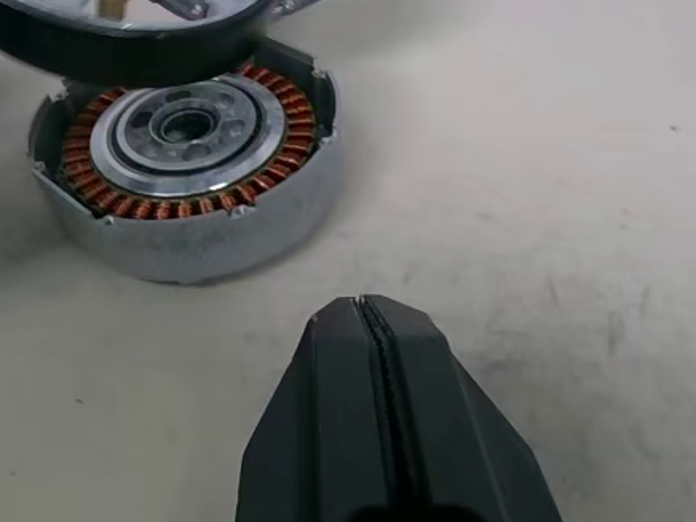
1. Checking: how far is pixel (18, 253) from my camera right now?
Estimated at 7.4 inches.
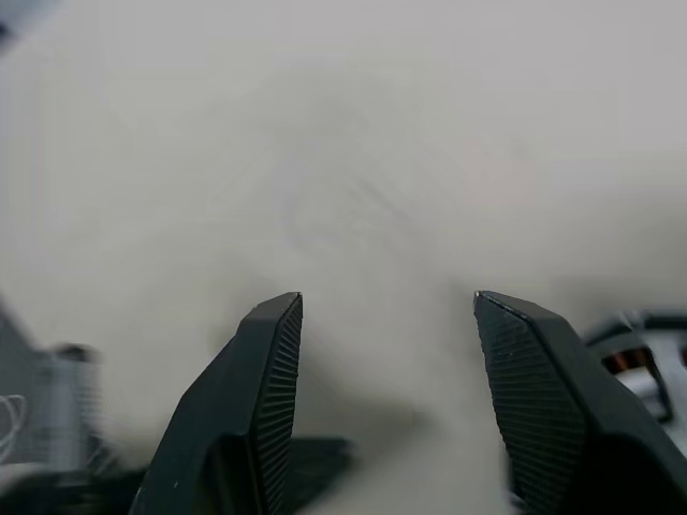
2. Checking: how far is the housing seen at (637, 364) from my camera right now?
Estimated at 5.0 inches.
